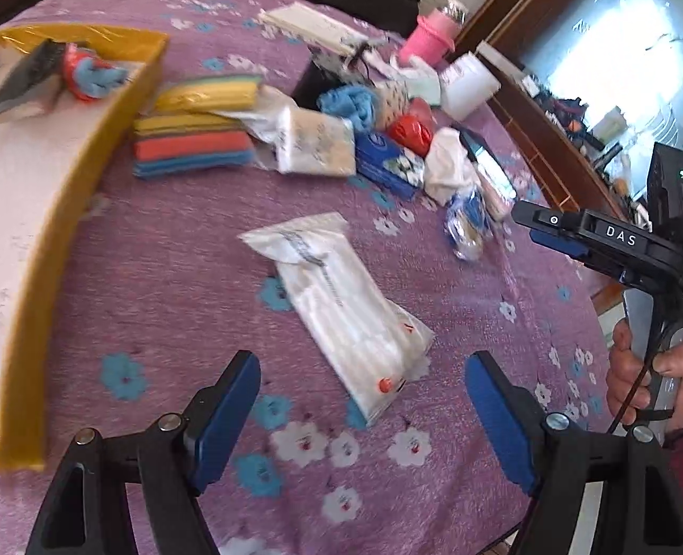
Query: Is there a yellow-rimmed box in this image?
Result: Yes.
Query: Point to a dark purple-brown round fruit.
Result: I can't find the dark purple-brown round fruit in this picture.
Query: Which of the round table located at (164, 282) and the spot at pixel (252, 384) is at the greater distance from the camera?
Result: The round table located at (164, 282).
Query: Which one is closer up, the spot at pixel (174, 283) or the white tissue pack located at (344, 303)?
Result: The spot at pixel (174, 283).
